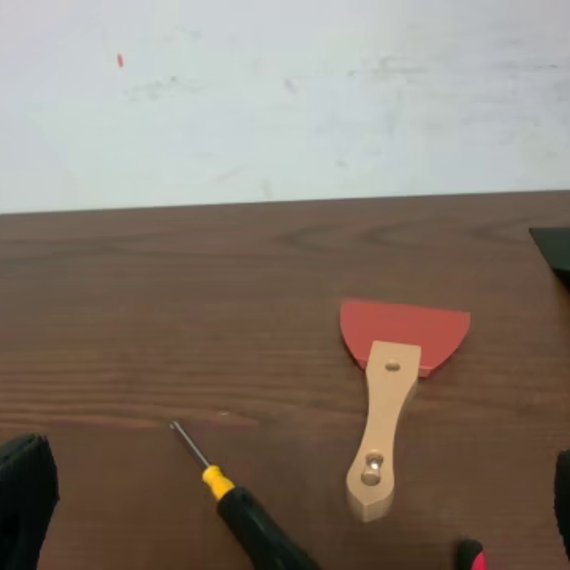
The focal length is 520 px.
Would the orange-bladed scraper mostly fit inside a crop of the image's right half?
yes
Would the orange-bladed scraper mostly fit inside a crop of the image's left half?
no
